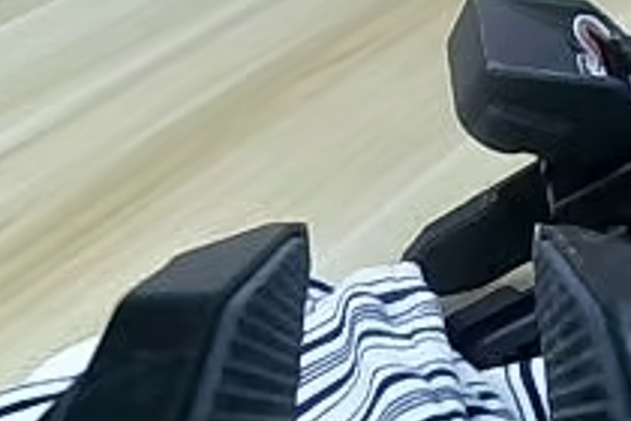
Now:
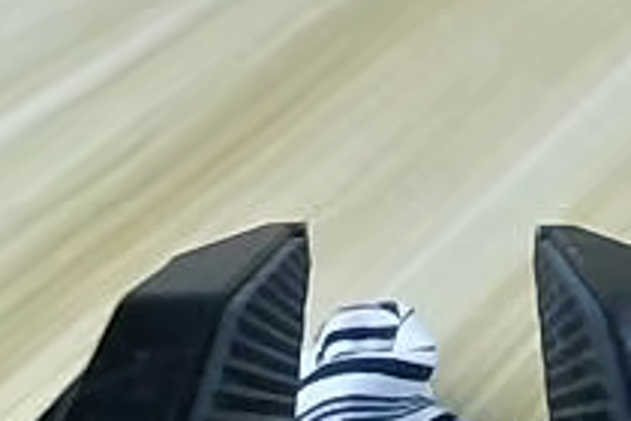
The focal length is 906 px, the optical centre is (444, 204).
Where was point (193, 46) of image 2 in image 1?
[81, 130]
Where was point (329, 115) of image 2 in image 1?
[194, 194]
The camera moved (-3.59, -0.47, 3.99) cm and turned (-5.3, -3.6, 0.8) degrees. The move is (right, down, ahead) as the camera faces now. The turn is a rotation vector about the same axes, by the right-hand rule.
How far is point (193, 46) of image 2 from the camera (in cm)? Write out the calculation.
Same point in image 1: (81, 130)
Lens distortion: small
With the camera's turn undone = (81, 130) rotated by (5.3, 3.6, -0.8) degrees = (140, 52)
Parallax in x = 140 - 193 = -53 px
Pixels from centre = 140 - 444 = -304 px
Depth = (focal length * move right - pixels from centre * move ahead) / parallax = (906 * (-3.59) - (-304) * 3.99) / (-53) = (-3252.54 - (-1212.96)) / (-53) = -2039.58 / (-53) = 38.5 cm
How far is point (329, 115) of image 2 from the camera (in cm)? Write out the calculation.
Same point in image 1: (194, 194)
Lens distortion: small
With the camera's turn undone = (194, 194) rotated by (5.3, 3.6, -0.8) degrees = (253, 114)
Parallax in x = 253 - 329 = -76 px
Pixels from centre = 253 - 444 = -191 px
Depth = (focal length * move right - pixels from centre * move ahead) / parallax = (906 * (-3.59) - (-191) * 3.99) / (-76) = (-3252.54 - (-762.09)) / (-76) = -2490.45 / (-76) = 32.8 cm
